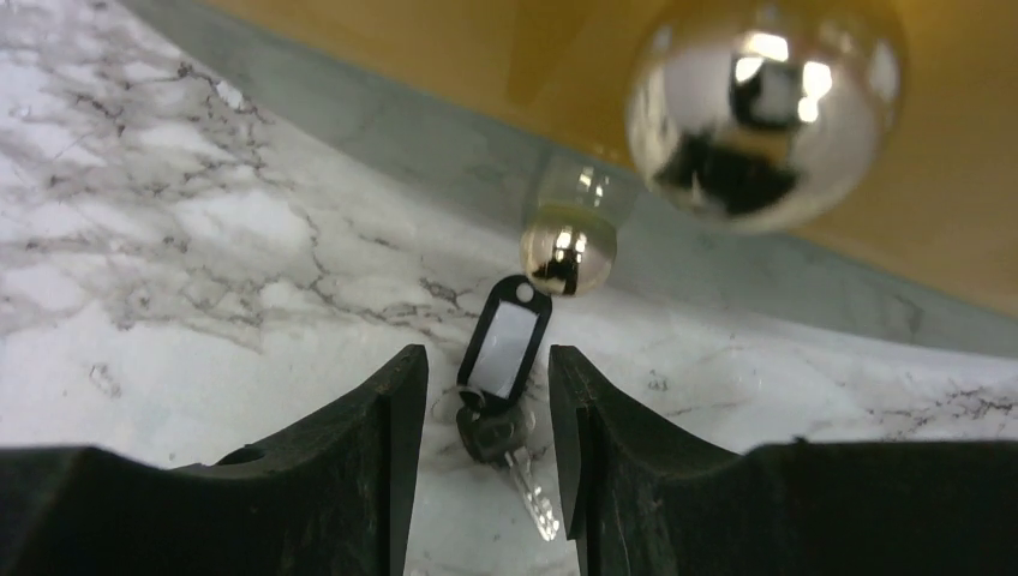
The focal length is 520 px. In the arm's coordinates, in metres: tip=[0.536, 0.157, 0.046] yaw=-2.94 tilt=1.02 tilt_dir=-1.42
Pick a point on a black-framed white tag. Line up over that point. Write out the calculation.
Black-framed white tag: pixel (509, 336)
Where the gripper would land: (485, 357)
Gap right in the picture ≈ 0.008 m
Gap up in the picture ≈ 0.008 m
Picture right, in the arm's axes = (cos(yaw), sin(yaw)) = (cos(-2.94), sin(-2.94)) = (-0.980, -0.200)
Picture up, in the arm's axes = (-sin(yaw), cos(yaw)) = (0.200, -0.980)
Move = gap right · picture right + gap up · picture up = 0.008 · (-0.980, -0.200) + 0.008 · (0.200, -0.980) = (-0.006, -0.009) m
Target = tip + move = (0.536, 0.157) + (-0.006, -0.009) = (0.530, 0.148) m
Length of the move = √((-0.006)² + (-0.009)²) = 0.011 m
Lined up before the move (within 0.02 m)? 0.011 < 0.02, so yes
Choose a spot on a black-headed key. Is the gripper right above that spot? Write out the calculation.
Black-headed key: pixel (495, 435)
Where the gripper would land: (485, 357)
Gap right in the picture ≈ 0.003 m
Gap up in the picture ≈ -0.025 m
Picture right, in the arm's axes = (cos(yaw), sin(yaw)) = (cos(-2.94), sin(-2.94)) = (-0.980, -0.200)
Picture up, in the arm's axes = (-sin(yaw), cos(yaw)) = (0.200, -0.980)
Move = gap right · picture right + gap up · picture up = 0.003 · (-0.980, -0.200) + (-0.025) · (0.200, -0.980) = (-0.008, 0.024) m
Target = tip + move = (0.536, 0.157) + (-0.008, 0.024) = (0.528, 0.181) m
Length of the move = √((-0.008)² + 0.024²) = 0.025 m
Lined up (within 0.02 m)? 0.025 ≥ 0.02, so no
